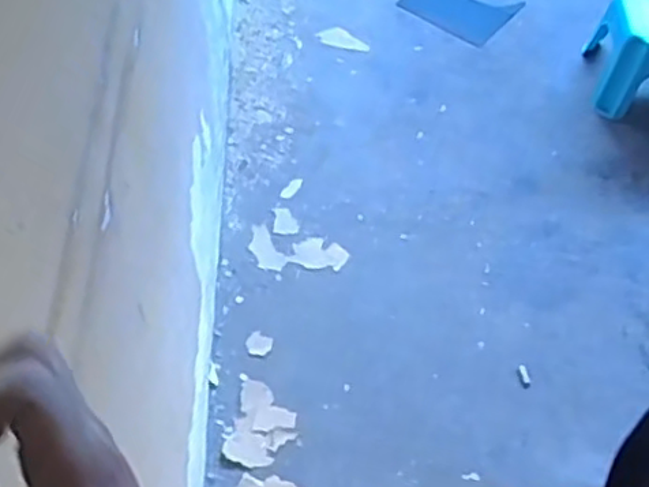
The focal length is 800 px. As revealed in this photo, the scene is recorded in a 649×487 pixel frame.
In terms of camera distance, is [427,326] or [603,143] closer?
[427,326]

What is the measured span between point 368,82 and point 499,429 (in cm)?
77.6

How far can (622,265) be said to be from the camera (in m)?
1.40

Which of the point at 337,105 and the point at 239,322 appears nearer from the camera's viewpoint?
the point at 239,322

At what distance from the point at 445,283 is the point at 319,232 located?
0.24 meters

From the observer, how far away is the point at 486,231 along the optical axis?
56.56 inches

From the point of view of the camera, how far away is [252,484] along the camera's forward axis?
1175 millimetres

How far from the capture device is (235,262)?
1.41 metres

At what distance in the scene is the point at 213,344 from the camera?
1305 mm

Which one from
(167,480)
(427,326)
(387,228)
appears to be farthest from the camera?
(387,228)

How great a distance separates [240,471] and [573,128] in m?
0.93

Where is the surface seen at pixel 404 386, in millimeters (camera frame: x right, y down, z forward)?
(128, 228, 1274)

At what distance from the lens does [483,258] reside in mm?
1404

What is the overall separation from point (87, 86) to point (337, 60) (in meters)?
1.23

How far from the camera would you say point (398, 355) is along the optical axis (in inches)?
50.94

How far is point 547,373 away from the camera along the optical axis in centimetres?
128.0

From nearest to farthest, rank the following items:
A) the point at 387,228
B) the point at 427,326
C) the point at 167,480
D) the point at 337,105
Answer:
the point at 167,480, the point at 427,326, the point at 387,228, the point at 337,105

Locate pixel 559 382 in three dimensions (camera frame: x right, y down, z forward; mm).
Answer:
(375, 221, 1264)

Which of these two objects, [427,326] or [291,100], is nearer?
[427,326]

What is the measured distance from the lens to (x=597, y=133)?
5.156 ft

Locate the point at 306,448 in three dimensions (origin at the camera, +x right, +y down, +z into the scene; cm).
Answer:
(-2.7, 30.7, 121.1)

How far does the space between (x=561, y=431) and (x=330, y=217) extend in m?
0.54

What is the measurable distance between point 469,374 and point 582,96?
0.69 meters
